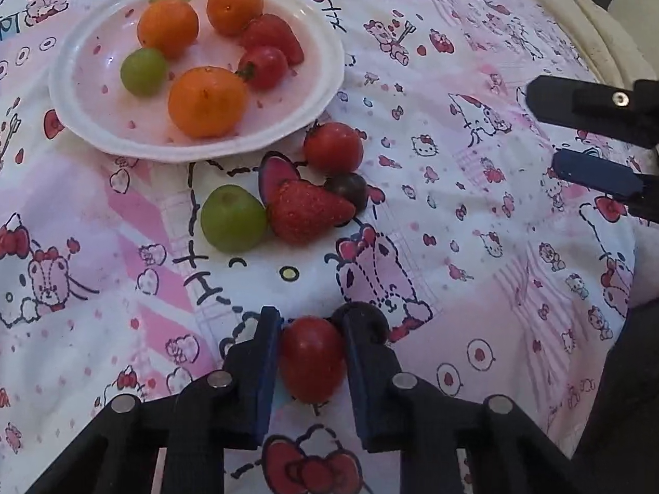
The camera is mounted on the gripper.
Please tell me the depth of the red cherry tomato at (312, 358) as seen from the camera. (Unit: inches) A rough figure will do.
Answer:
Somewhere near 5 inches.
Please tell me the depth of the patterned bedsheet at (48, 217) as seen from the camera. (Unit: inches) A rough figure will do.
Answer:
Somewhere near 5 inches.
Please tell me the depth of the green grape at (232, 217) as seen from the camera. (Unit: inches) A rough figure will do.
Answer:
Somewhere near 5 inches.
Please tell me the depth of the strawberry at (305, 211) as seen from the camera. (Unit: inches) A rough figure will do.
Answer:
Somewhere near 6 inches.
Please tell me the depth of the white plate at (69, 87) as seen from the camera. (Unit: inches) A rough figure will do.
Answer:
Somewhere near 5 inches.
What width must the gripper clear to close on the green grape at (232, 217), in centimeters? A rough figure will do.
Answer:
The green grape at (232, 217): about 3 centimeters.
